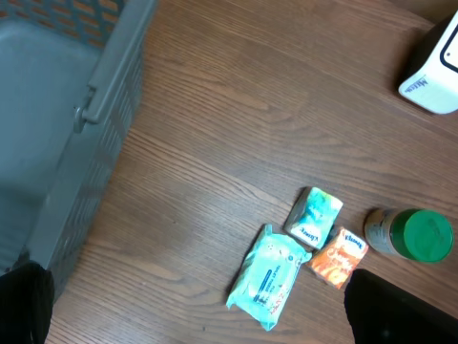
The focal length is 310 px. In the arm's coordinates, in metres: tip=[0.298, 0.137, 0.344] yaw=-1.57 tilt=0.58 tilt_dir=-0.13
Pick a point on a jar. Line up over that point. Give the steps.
Jar: at (408, 233)
Going straight down, the gripper lands at: (174, 226)
Offset right in the picture ≈ 0.289 m
Offset up in the picture ≈ -0.004 m
Picture right, in the arm's axes = (cos(yaw), sin(yaw)) = (cos(-1.57), sin(-1.57)) = (0.001, -1.000)
Picture up, in the arm's axes = (-sin(yaw), cos(yaw)) = (1.000, 0.001)
Move = offset right × picture right + offset up × picture up = 0.289 × (0.001, -1.000) + (-0.004) × (1.000, 0.001) = (-0.004, -0.289) m
Target = tip + move = (0.298, 0.137) + (-0.004, -0.289) = (0.294, -0.152) m
Length of the move = √((-0.004)² + (-0.289)²) = 0.289 m
Lined up already (within 0.02 m)? 0.289 ≥ 0.02, so no
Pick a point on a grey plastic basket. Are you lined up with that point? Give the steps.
Grey plastic basket: at (16, 71)
Going straight down, the gripper lands at: (174, 226)
Offset right in the picture ≈ -0.222 m
Offset up in the picture ≈ 0.210 m
Picture right, in the arm's axes = (cos(yaw), sin(yaw)) = (cos(-1.57), sin(-1.57)) = (0.001, -1.000)
Picture up, in the arm's axes = (-sin(yaw), cos(yaw)) = (1.000, 0.001)
Move = offset right × picture right + offset up × picture up = -0.222 × (0.001, -1.000) + 0.210 × (1.000, 0.001) = (0.210, 0.222) m
Target = tip + move = (0.298, 0.137) + (0.210, 0.222) = (0.508, 0.359) m
Length of the move = √(0.210² + 0.222²) = 0.306 m
Lined up (within 0.02 m)? 0.306 ≥ 0.02, so no
